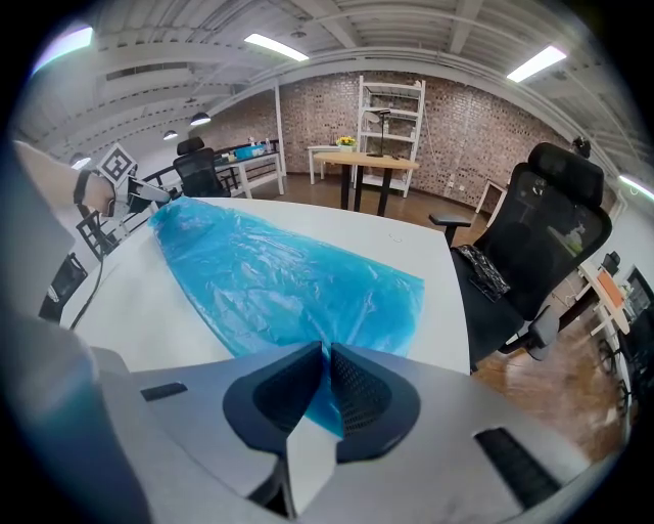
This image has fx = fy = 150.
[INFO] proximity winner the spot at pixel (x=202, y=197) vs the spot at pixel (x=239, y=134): the spot at pixel (x=202, y=197)
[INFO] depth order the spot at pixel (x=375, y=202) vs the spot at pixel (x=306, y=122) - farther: the spot at pixel (x=306, y=122)
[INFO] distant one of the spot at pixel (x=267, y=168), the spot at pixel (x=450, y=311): the spot at pixel (x=267, y=168)
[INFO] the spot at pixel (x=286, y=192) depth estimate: 2.69 m
